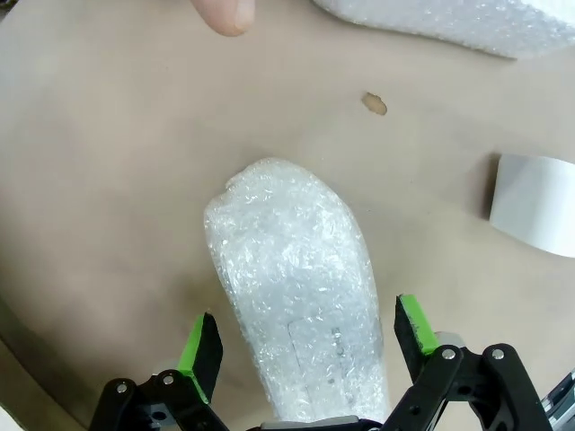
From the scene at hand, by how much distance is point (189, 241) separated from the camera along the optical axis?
7.39 inches

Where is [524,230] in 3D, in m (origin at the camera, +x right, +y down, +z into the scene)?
(0.127, 0.006, 0.141)

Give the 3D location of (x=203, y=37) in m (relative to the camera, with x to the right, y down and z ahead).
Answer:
(-0.048, -0.105, 0.164)

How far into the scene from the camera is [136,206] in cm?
18.3

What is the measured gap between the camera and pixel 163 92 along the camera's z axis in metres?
0.170

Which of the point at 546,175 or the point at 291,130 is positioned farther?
the point at 291,130

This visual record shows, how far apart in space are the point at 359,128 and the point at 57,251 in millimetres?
215

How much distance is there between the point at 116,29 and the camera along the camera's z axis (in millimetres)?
159

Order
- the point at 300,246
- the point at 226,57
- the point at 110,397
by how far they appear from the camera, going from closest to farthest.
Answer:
the point at 110,397 → the point at 300,246 → the point at 226,57

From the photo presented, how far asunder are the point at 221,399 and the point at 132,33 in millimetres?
257

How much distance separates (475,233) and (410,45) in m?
0.129

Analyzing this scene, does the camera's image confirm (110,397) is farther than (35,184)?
No

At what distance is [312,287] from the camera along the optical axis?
114 mm

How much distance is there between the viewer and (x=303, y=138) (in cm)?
17.8

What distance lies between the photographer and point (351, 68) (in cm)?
17.0

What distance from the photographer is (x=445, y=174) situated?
0.184m

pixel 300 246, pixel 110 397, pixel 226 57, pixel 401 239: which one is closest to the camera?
pixel 110 397

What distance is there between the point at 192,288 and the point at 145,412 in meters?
0.112

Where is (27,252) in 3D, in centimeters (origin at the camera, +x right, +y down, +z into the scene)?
(-19.3, 2.6, 18.6)

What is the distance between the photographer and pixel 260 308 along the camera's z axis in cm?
11.5

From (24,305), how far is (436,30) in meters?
0.350

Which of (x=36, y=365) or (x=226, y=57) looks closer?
(x=226, y=57)

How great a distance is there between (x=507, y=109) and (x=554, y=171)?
7.6cm
